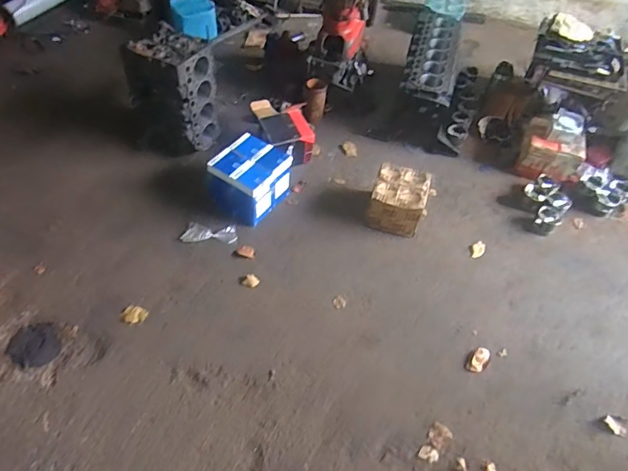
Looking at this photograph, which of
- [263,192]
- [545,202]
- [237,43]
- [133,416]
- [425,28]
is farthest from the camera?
[237,43]

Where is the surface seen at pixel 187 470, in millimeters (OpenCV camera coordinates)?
(-372, 690, 1263)

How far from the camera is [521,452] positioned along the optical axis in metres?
1.394

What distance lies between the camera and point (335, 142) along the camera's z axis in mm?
2148

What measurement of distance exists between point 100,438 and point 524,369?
1384 millimetres

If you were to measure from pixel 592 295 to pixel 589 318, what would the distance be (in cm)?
9.6

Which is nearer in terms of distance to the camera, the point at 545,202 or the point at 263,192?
the point at 263,192

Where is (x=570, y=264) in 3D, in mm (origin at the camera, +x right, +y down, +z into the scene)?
(982, 111, 1810)

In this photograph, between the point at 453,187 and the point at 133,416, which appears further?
the point at 453,187

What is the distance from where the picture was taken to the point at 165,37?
5.664 feet

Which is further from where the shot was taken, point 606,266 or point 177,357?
point 606,266

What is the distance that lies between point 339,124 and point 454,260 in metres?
0.868

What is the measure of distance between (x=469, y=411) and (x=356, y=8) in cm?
168.9

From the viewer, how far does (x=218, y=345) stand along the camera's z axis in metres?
1.488

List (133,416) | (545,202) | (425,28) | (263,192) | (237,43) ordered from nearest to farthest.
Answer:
1. (133,416)
2. (263,192)
3. (545,202)
4. (425,28)
5. (237,43)

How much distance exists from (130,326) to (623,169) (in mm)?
2179

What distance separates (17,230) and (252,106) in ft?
3.740

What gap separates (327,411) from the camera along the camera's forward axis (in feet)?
4.644

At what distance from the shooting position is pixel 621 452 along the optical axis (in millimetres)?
1428

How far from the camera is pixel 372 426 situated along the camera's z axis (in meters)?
1.399

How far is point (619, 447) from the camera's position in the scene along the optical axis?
4.706 feet

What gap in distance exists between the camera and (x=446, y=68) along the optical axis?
6.641 ft

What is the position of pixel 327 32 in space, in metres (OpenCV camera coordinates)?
(0.056, -0.932, 2.046)
